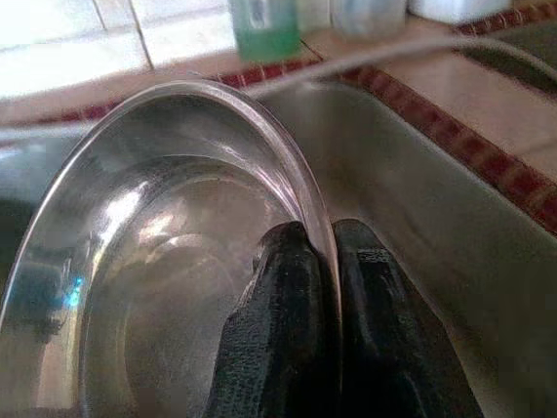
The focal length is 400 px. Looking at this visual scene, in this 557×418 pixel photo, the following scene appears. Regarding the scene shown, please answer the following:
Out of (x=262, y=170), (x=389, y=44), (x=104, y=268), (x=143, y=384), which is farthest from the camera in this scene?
(x=389, y=44)

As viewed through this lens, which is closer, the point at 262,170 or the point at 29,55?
the point at 262,170

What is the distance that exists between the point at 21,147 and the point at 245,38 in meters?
0.205

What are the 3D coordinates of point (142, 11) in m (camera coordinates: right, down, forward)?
(-0.122, -0.178, 0.349)

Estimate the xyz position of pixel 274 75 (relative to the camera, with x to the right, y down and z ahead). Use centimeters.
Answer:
(-0.3, -11.6, 33.8)

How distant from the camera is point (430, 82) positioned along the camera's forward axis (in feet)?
1.011

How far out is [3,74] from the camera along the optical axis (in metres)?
0.342

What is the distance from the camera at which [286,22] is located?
1.090 feet

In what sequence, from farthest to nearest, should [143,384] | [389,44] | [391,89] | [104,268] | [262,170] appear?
[389,44] > [391,89] > [104,268] > [143,384] > [262,170]

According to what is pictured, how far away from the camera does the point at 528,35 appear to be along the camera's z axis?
14.80 inches

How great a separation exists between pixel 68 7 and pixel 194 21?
0.348ft

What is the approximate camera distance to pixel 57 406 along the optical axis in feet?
0.515

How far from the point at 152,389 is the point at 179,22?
32.9cm

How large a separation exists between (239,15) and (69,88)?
17.3cm

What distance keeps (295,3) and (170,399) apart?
0.314 meters

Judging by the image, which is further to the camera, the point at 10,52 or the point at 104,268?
the point at 10,52

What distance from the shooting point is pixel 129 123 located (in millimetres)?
144

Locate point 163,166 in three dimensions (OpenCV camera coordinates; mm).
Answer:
(-46, -17, 156)

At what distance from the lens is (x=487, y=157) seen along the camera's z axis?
232mm

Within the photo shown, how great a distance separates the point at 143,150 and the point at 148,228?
33 mm

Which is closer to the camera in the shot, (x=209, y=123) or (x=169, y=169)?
(x=209, y=123)

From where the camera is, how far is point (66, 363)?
16.5 centimetres

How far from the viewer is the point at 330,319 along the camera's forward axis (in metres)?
0.070
